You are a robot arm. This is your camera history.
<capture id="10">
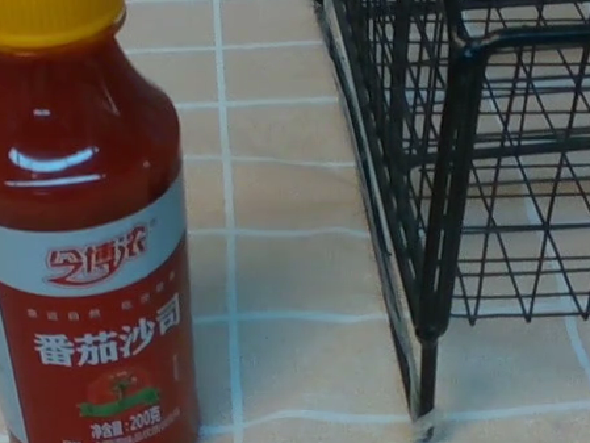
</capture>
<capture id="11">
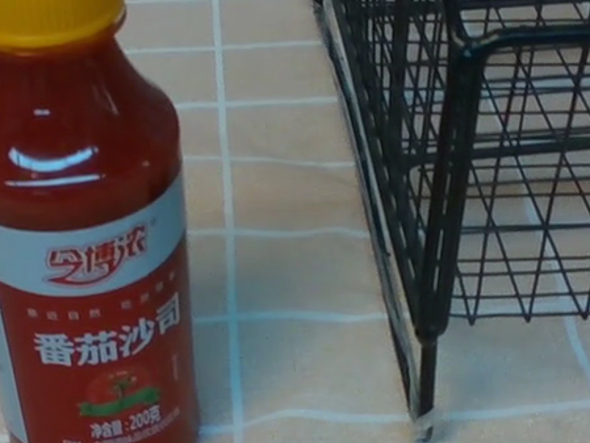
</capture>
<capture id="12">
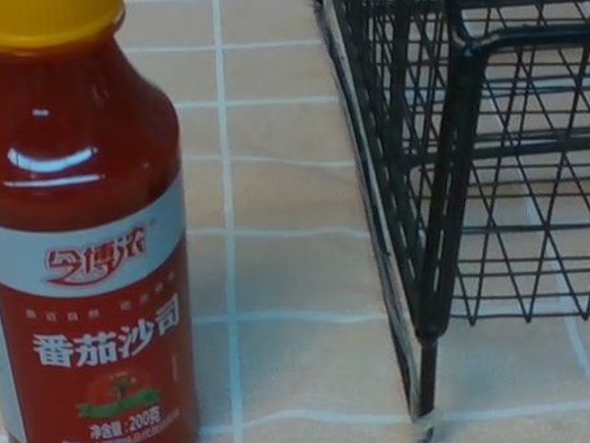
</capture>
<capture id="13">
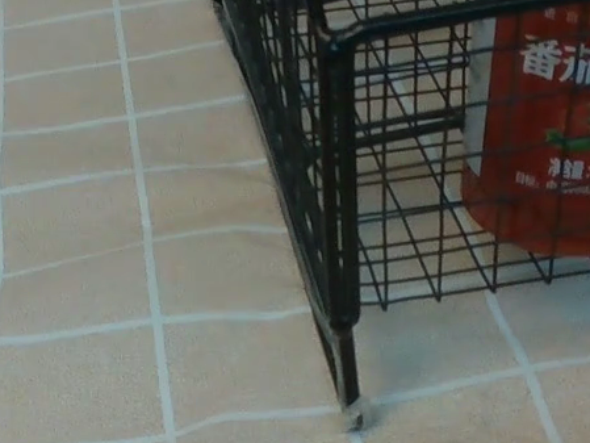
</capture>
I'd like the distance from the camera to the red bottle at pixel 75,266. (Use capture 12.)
Around 24.5 cm.
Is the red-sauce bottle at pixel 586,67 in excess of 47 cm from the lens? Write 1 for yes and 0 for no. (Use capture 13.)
0
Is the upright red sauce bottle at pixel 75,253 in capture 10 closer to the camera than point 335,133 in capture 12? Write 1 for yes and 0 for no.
1
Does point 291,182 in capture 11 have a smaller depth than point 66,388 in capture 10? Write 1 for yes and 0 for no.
0
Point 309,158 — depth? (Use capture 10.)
Around 41.9 cm.
